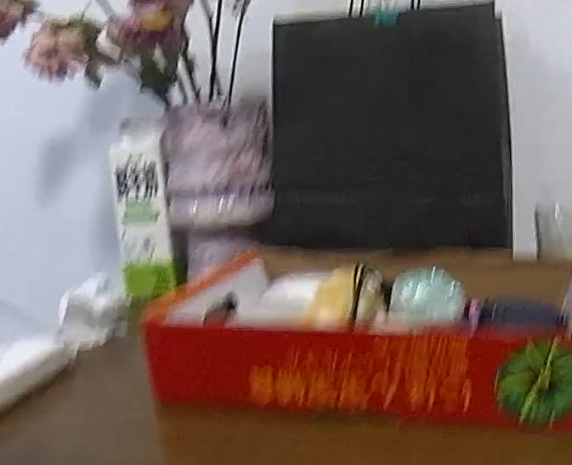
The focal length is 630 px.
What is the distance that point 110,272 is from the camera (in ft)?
3.136

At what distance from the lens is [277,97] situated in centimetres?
69.0

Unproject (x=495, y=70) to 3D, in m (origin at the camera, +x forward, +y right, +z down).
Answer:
(0.583, 0.199, -0.164)

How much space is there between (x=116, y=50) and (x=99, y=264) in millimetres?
366

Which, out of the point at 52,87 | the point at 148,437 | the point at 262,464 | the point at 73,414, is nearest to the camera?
the point at 262,464

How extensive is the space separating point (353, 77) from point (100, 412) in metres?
0.415

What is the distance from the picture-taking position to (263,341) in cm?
42.2

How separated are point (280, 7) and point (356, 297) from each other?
432 mm

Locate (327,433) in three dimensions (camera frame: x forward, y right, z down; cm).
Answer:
(40.2, 2.7, 13.2)

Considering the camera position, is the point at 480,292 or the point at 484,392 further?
the point at 480,292

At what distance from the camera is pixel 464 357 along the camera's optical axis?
37.5 centimetres

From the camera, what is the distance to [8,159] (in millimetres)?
1009

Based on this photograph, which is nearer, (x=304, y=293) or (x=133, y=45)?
(x=304, y=293)

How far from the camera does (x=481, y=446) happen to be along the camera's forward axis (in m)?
0.362

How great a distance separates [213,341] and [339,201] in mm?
286

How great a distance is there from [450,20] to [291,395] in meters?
0.404

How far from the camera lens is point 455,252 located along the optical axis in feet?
2.063

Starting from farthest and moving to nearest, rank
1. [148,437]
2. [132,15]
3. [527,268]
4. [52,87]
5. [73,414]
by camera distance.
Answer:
[52,87], [132,15], [527,268], [73,414], [148,437]

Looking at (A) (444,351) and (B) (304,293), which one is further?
(B) (304,293)

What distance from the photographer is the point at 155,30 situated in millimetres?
628

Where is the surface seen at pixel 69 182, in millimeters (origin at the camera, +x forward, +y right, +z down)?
(961, -341, -88)

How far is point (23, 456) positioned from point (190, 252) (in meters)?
0.399

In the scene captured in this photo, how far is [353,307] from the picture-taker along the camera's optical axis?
523 millimetres
